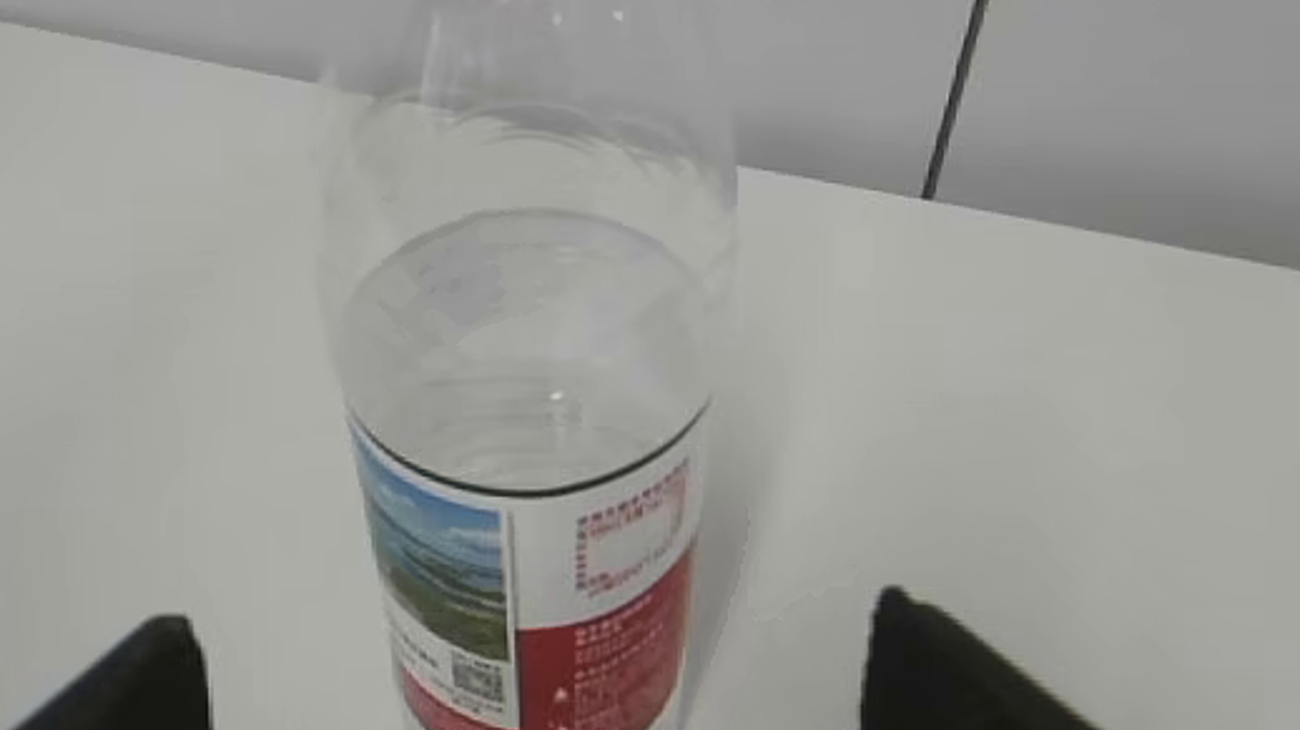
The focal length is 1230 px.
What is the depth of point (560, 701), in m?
0.225
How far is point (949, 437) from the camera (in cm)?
34.8
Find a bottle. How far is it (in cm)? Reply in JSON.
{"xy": [545, 523], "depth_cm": 18.5}
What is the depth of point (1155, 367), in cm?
36.5
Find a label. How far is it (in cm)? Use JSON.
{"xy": [533, 605], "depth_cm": 20.0}
